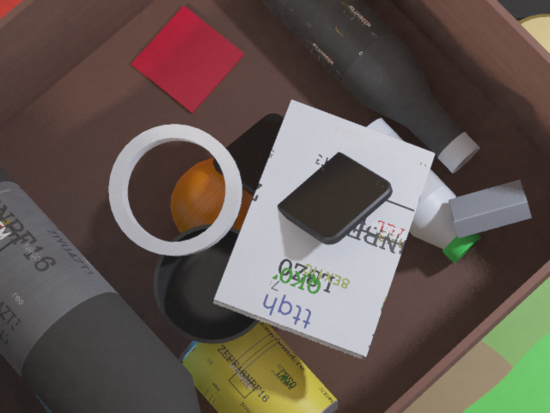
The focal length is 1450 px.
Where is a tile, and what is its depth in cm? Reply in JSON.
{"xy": [187, 59], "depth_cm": 122.1}
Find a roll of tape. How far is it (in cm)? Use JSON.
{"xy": [124, 174], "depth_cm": 105.9}
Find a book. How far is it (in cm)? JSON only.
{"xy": [307, 268], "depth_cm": 106.4}
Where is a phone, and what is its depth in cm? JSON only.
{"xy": [319, 195], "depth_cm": 107.4}
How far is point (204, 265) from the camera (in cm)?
110.3
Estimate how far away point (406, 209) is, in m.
1.09
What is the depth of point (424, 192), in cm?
114.7
